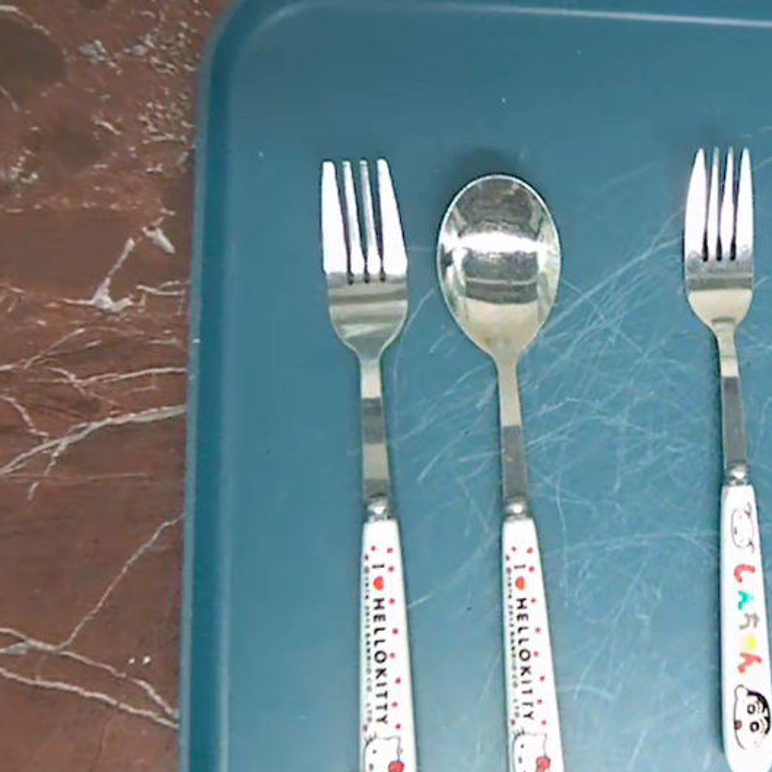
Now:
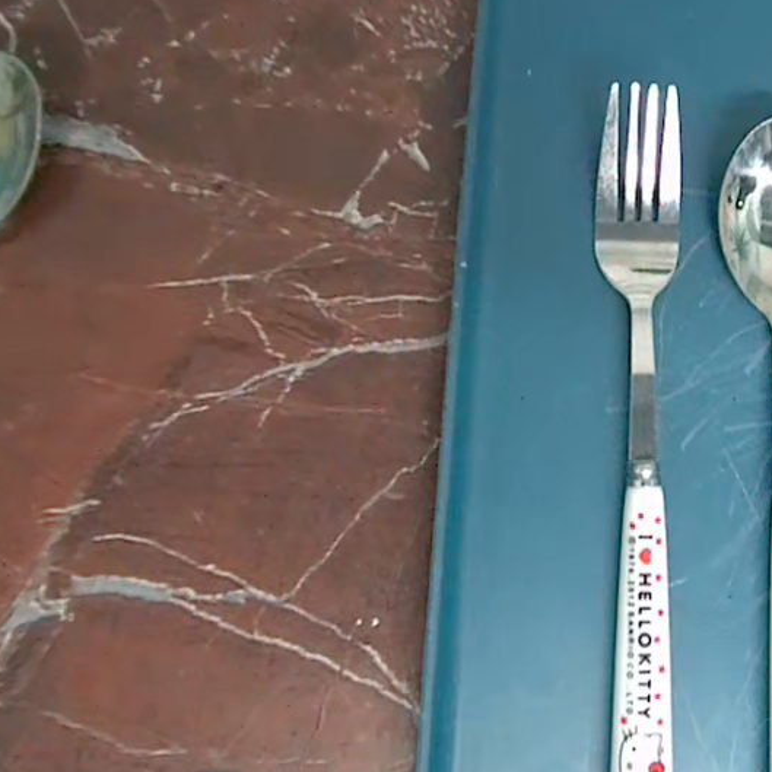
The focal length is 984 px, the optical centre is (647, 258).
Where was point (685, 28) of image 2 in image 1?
[408, 97]
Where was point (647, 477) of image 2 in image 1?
[380, 513]
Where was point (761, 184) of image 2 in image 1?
[461, 247]
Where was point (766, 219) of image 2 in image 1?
[470, 277]
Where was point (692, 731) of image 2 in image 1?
[438, 730]
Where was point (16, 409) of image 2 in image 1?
out of view
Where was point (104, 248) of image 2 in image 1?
out of view
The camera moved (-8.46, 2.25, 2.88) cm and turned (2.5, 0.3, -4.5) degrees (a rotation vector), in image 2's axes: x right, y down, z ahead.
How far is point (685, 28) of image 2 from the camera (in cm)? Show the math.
Match in image 1: (408, 97)
Lens distortion: small, but non-square pixels can throw off triangulation
Estimated depth ≈ 28.3 cm
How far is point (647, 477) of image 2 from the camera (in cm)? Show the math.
Match in image 1: (380, 513)
Lens distortion: small, but non-square pixels can throw off triangulation
Estimated depth ≈ 25.2 cm
